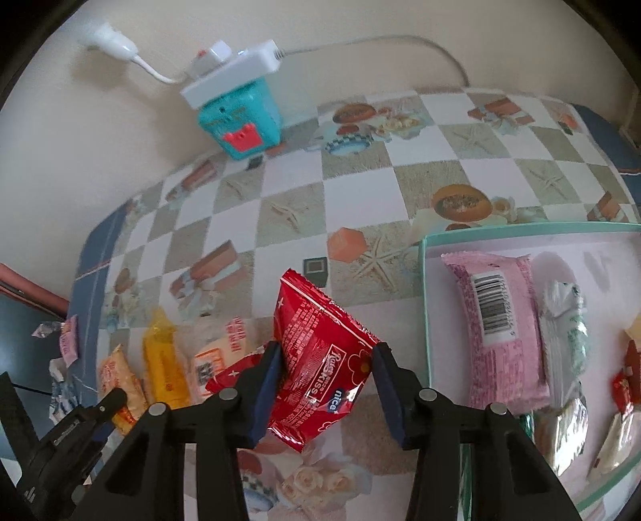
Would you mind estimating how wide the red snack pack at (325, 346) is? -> 41 millimetres
